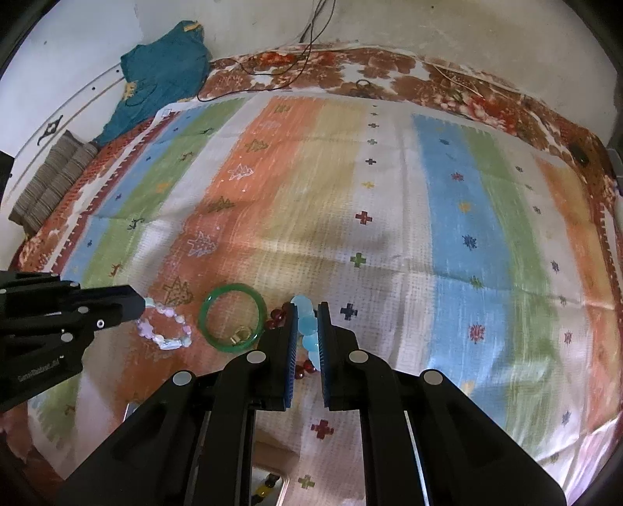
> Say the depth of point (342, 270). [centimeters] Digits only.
24.5
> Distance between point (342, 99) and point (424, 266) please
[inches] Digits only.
16.8
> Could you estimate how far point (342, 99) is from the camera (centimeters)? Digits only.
45.7
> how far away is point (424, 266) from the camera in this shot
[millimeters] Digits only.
240
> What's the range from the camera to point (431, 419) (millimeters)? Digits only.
50
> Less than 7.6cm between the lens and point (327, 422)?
No.
